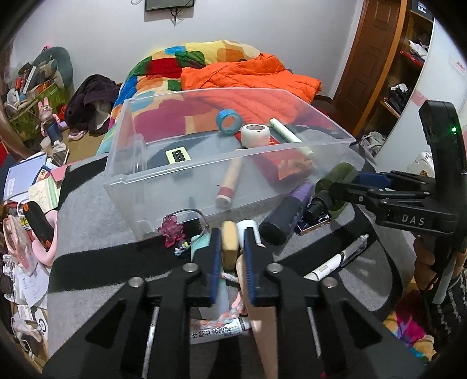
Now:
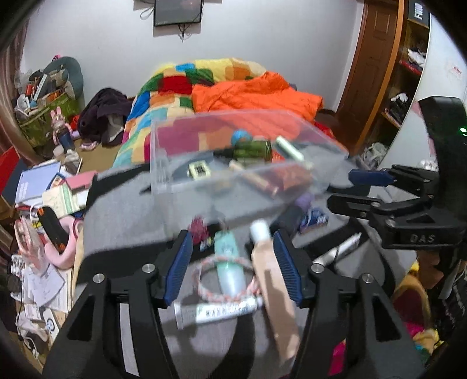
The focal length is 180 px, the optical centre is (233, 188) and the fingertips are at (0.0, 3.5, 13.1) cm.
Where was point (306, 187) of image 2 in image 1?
[306, 176]
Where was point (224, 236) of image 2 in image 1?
[204, 237]
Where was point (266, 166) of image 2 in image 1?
[257, 152]
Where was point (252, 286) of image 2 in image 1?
[238, 305]
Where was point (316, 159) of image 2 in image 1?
[316, 144]
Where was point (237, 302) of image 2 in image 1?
[220, 325]
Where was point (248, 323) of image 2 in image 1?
[233, 348]
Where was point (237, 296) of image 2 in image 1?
[220, 318]
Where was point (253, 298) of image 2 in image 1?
[238, 319]
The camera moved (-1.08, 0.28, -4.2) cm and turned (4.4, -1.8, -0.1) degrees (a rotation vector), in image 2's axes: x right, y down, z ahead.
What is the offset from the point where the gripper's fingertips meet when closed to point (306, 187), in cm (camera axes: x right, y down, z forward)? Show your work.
In image 1: (306, 176)
Lens distortion: small
Without the rotation = (306, 176) rotated by (-4.4, 1.8, 0.1) degrees = (313, 190)
Disparity in x = 313 - 306 = 7 px, too small to triangulate
Estimated depth ≈ 23.4 cm
Right of the camera ≈ 10.1 cm
Down from the camera ≈ -0.1 cm
From the fingertips = (right, down, depth) - fingertips = (10.1, -0.1, 23.4) - (0.0, 3.5, 13.1) = (10.1, -3.6, 10.3) cm
Between the fingers? no
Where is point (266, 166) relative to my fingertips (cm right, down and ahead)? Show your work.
In image 1: (257, 152)
Lens distortion: small
Without the rotation = (257, 152) rotated by (-4.4, 1.8, 0.1) degrees = (263, 166)
Disparity in x = 263 - 266 = -3 px, too small to triangulate
Estimated depth ≈ 17.3 cm
Right of the camera = (x - centre x) · depth / focal length = (266 - 233) · 17.3 / 180 = 3.2 cm
Down from the camera = (y - centre y) · depth / focal length = (166 - 188) · 17.3 / 180 = -2.1 cm
From the fingertips = (right, down, depth) - fingertips = (3.2, -2.1, 17.3) - (0.0, 3.5, 13.1) = (3.2, -5.6, 4.2) cm
Between the fingers? no
